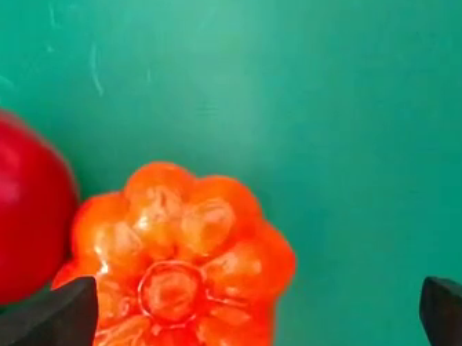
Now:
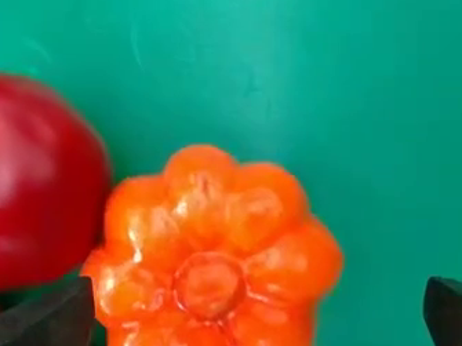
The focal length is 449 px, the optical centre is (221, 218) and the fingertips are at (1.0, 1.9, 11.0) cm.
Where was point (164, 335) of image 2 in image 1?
[132, 341]
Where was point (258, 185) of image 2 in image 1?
[213, 196]
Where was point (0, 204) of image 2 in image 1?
out of view
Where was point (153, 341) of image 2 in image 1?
out of view
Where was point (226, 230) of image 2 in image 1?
[185, 240]
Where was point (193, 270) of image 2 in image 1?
[156, 279]
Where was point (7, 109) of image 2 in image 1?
out of view
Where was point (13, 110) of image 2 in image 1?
out of view
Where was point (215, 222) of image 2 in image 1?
[174, 233]
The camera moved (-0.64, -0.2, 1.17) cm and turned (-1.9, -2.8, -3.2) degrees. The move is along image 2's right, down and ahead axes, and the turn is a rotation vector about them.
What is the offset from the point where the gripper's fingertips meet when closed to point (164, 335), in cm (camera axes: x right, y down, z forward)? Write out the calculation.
Match in image 1: (132, 341)
Lens distortion: small
With the camera's turn undone = (132, 341) rotated by (1.9, 2.8, 3.2) degrees = (149, 320)
Shift in x = 149 - 164 = -15 px
Pixels from centre = 149 - 221 = -72 px
Depth = (focal length · move right - pixels from centre · move ahead) / shift = (449 · (-0.64) - (-72) · 1.17) / (-15) = (-287.36 - (-84.24)) / (-15) = -203.12 / (-15) = 13.5 cm
Right of the camera = (x - centre x) · depth / focal length = (164 - 221) · 13.5 / 449 = -1.7 cm
Down from the camera = (y - centre y) · depth / focal length = (335 - 218) · 13.5 / 449 = 3.5 cm
Offset = (right, down, depth) - fingertips = (-1.7, 3.5, 13.5) - (1.0, 1.9, 11.0) = (-2.7, 1.6, 2.5) cm
Between the fingers? no
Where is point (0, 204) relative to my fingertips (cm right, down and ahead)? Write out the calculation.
Match in image 1: out of view, so can't triangulate
Depth by eye ≈ 12.3 cm
Right of the camera = (x - centre x) · depth / focal length = (0 - 221) · 12.3 / 449 = -6.1 cm
Down from the camera = (y - centre y) · depth / focal length = (204 - 218) · 12.3 / 449 = -0.4 cm
Offset = (right, down, depth) - fingertips = (-6.1, -0.4, 12.3) - (1.0, 1.9, 11.0) = (-7.1, -2.3, 1.3) cm
Between the fingers? no
